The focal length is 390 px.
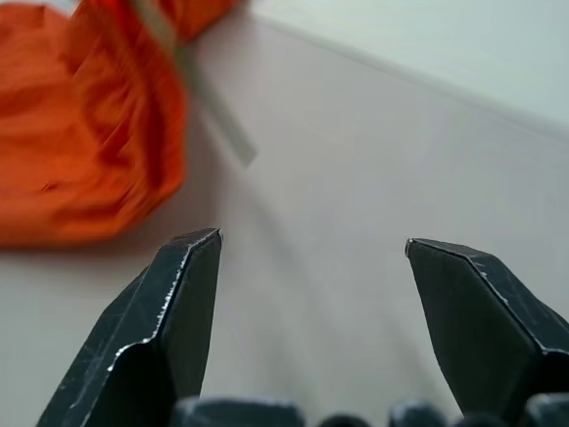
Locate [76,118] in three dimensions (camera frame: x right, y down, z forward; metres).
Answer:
(-0.154, -0.070, 0.286)

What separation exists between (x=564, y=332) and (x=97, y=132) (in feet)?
0.921

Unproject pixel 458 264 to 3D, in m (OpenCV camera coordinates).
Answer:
(0.035, 0.010, 0.076)

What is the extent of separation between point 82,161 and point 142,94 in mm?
73

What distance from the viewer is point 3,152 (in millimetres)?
269

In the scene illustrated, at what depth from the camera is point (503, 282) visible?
6.7 centimetres

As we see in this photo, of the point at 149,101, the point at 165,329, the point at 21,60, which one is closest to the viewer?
the point at 165,329

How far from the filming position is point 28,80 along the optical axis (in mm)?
316

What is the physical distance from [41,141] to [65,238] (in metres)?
0.106

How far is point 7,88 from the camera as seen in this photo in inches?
12.22

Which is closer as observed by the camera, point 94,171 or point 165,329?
point 165,329

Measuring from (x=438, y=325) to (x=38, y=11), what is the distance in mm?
455

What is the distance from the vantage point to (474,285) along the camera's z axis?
0.070 metres

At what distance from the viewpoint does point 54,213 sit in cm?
21.6

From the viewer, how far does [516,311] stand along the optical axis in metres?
0.062

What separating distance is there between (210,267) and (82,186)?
0.603 ft

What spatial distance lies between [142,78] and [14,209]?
0.352ft

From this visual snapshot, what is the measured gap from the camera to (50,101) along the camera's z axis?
0.302m

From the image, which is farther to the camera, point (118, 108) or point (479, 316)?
point (118, 108)

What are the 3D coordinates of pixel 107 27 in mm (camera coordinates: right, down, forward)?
(-102, -107, 222)

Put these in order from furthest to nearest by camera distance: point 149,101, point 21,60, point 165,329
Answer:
point 21,60
point 149,101
point 165,329

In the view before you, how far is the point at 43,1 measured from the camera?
17.81 inches

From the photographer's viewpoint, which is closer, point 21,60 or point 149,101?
point 149,101
